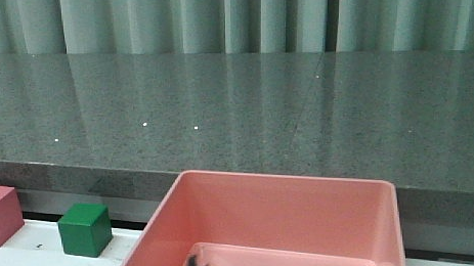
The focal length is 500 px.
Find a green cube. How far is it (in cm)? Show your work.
Position in the image: (86, 230)
Edges: (59, 230), (111, 230)
Span in the image = 111 - 59 = 52 px
Actual span: about 6.6 cm
Distance from the camera = focal length * actual span / span in the image = 500 * 6.6 / 52 = 63.5 cm
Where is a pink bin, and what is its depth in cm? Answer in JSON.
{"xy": [302, 251], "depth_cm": 60.5}
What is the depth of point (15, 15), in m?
1.380
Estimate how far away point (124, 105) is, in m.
0.889
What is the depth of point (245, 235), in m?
0.620
